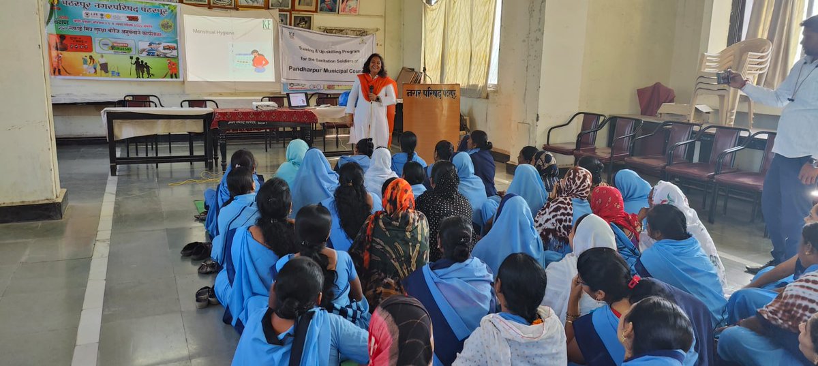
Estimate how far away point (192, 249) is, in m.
3.94
